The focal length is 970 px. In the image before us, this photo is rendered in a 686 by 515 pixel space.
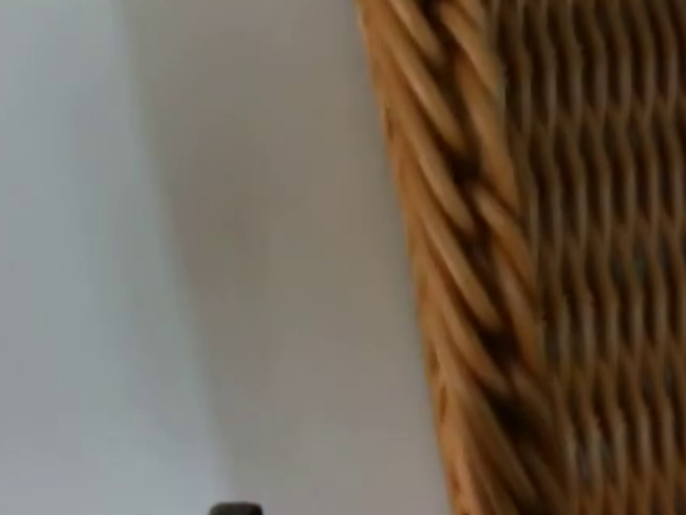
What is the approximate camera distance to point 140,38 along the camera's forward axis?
187 mm

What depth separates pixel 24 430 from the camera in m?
0.175

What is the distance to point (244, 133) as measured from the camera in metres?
0.193

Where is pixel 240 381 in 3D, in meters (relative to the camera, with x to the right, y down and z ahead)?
(-0.020, 0.024, 0.189)

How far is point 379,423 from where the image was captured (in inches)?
7.78

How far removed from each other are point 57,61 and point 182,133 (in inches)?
1.04

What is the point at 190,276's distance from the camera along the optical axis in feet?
0.614

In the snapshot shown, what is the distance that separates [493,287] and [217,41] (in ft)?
0.275

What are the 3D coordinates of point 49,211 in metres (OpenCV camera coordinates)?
(-0.055, -0.009, 0.179)

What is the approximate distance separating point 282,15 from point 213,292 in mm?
57

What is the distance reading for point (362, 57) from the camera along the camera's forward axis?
0.656ft

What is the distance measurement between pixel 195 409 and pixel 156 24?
0.075 metres

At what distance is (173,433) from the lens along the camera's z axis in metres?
0.184

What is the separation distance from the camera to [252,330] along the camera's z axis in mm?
190

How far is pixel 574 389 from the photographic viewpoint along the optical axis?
0.194 m

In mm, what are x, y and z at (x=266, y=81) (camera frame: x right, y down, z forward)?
(-15, -35, 195)

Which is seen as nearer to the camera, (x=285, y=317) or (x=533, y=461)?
(x=533, y=461)

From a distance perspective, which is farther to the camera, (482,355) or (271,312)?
(271,312)

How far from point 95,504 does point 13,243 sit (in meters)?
0.051

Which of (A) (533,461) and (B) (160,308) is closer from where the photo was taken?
(A) (533,461)

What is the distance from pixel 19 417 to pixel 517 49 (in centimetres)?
11.8
